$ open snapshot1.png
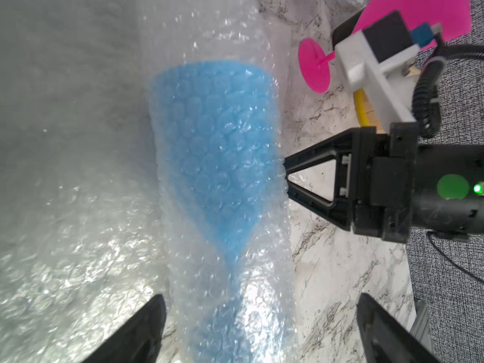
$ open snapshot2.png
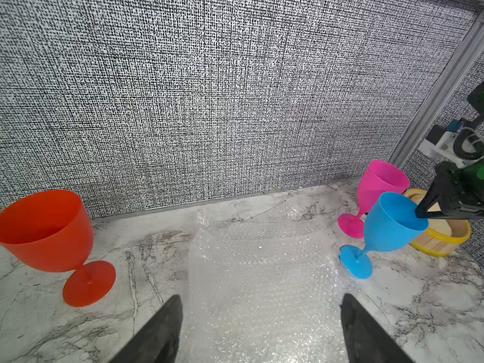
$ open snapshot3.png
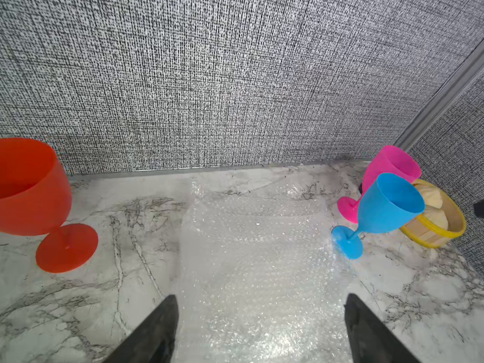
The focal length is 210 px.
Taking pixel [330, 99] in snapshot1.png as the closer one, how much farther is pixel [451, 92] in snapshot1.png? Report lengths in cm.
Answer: 9.2
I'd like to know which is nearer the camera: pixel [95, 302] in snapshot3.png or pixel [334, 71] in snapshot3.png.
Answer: pixel [95, 302] in snapshot3.png
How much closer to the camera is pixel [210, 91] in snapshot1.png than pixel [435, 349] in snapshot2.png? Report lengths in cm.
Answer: 22.1
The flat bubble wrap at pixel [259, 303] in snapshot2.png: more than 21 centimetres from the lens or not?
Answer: Yes
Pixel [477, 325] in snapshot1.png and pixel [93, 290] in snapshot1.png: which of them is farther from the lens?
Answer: pixel [477, 325] in snapshot1.png
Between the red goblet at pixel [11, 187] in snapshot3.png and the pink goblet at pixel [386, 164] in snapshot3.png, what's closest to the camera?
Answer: red goblet
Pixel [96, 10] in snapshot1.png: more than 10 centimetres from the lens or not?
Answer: Yes
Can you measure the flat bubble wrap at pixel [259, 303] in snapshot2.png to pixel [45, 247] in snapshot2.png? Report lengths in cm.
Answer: 30.9
